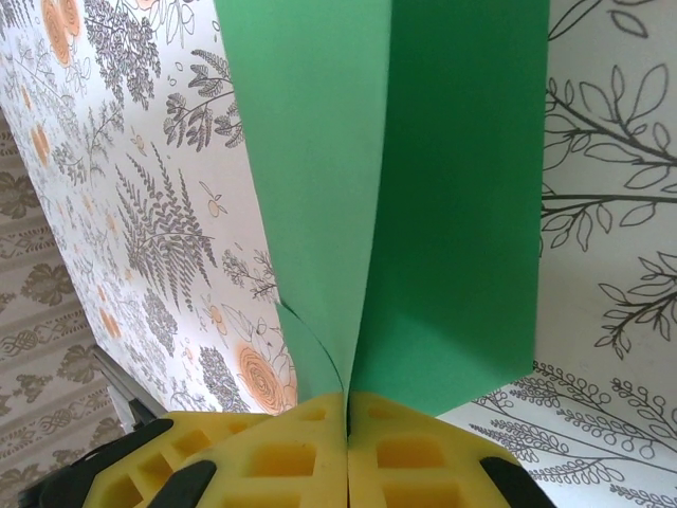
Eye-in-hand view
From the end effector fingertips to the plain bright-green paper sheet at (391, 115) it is 6.5 centimeters.
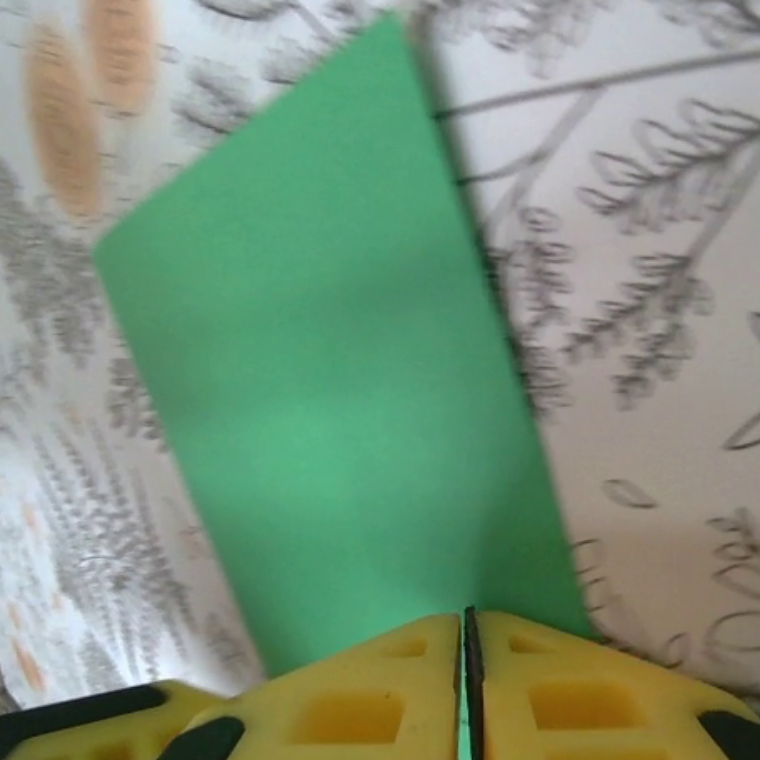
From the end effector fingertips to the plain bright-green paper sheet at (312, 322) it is 5.3 centimeters.
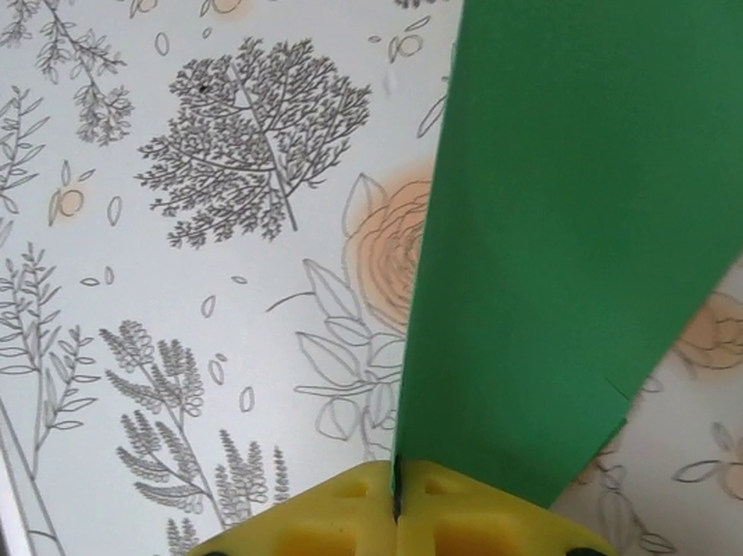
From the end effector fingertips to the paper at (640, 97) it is 9.7 centimeters.
